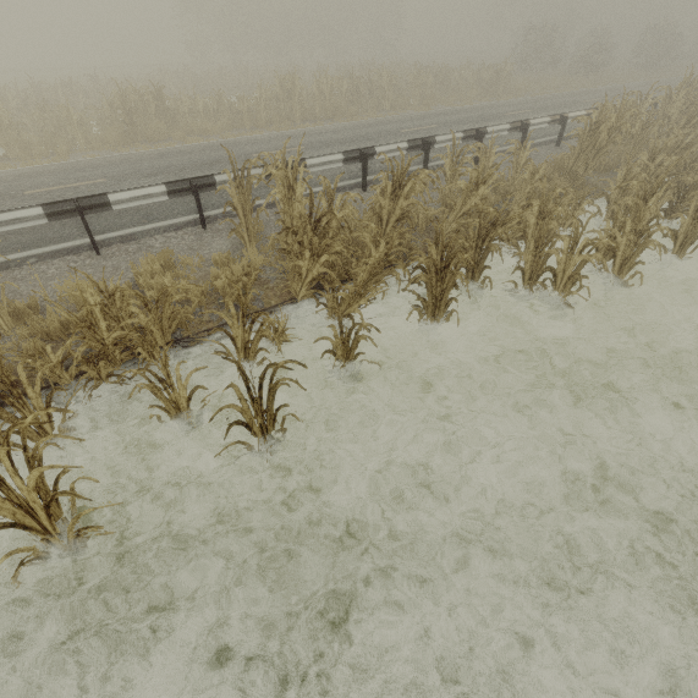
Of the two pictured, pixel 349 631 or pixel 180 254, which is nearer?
pixel 349 631

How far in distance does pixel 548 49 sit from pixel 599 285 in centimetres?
3467

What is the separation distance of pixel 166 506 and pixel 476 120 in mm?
17546

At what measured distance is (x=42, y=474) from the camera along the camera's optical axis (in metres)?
3.10

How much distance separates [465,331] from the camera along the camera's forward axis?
6492mm

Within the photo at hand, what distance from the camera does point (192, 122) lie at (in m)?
16.6

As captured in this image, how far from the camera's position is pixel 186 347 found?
5382 millimetres

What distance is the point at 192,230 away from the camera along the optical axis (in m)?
7.84

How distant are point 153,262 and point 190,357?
5.91ft

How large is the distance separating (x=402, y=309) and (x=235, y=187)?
3.39 m

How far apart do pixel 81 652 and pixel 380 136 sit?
48.7 ft

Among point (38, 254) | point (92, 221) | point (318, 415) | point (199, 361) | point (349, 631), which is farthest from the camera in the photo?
point (92, 221)

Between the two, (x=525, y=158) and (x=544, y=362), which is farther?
(x=525, y=158)

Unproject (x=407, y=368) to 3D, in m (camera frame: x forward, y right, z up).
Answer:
(5.78, 0.85, -0.29)

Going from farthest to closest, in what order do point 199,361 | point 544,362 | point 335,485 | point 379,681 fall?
point 544,362 > point 199,361 > point 335,485 > point 379,681

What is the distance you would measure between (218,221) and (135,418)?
4.84 meters

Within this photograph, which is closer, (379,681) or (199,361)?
(379,681)

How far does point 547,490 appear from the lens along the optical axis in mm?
4222

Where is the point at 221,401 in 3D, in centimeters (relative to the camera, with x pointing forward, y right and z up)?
(522, -172, -71)

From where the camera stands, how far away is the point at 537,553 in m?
3.71

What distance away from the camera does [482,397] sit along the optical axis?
5.31m

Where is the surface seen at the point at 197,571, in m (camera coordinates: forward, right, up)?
(3.56, -1.41, -2.06)
